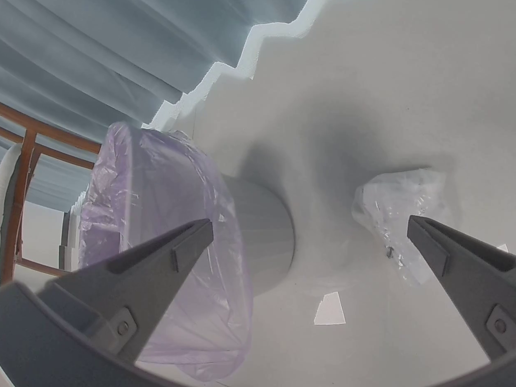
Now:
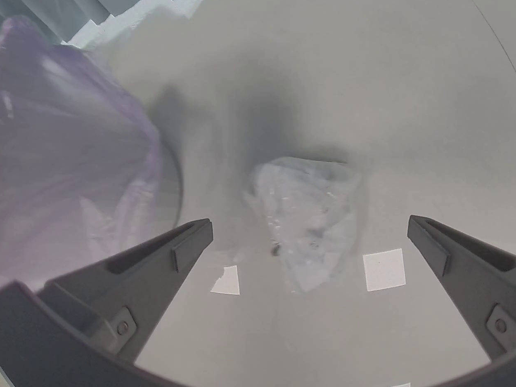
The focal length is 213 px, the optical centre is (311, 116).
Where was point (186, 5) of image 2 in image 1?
[246, 68]
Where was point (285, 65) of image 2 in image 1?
[352, 97]
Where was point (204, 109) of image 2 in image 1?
[294, 153]
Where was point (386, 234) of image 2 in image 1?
[481, 221]
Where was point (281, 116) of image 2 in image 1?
[363, 142]
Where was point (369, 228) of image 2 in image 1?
[464, 218]
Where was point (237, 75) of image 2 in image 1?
[314, 117]
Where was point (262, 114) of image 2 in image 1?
[346, 144]
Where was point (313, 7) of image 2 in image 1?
[357, 38]
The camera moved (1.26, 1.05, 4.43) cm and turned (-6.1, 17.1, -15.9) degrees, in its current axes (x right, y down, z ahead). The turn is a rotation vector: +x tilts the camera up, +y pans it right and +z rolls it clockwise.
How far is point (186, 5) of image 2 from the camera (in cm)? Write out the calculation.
In image 1: (246, 68)
Lens distortion: too large to triangulate
Depth ~ 40.0 cm
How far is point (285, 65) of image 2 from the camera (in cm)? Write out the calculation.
In image 1: (352, 97)
Lens distortion: small
With the camera's turn undone = (352, 97) rotated by (6.1, -17.1, 15.9) degrees = (296, 78)
Parallax in y = 78 - 65 = 13 px
Pixels from centre = 78 - 116 = -38 px
Depth = (focal length * move down - pixels from centre * move ahead) / parallax = (213 * 1.05 - (-38) * 4.43) / 13 = (223.65 - (-168.34)) / 13 = 391.99 / 13 = 30.2 cm
